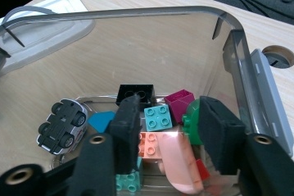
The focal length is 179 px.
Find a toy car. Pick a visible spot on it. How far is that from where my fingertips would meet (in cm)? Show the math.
Where the fingertips would meet: pixel (168, 108), depth ≈ 11.2 cm
Toy car: pixel (62, 125), depth ≈ 21.3 cm
Ahead = object depth − fingertip depth = 21.3 − 11.2 = 10.1 cm
Right of the fingertips ≈ -11.9 cm
Down from the fingertips ≈ 2.6 cm
Total distance = √(ahead² + right² + down²) = √(10.1² + (-11.9)² + 2.6²) = 15.8 cm
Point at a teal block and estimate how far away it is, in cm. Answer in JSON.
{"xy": [159, 117], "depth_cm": 22.2}
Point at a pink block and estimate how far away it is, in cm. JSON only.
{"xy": [151, 145], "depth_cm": 20.4}
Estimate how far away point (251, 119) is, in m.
0.106
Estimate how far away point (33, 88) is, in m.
0.304
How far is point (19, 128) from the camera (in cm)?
26.8
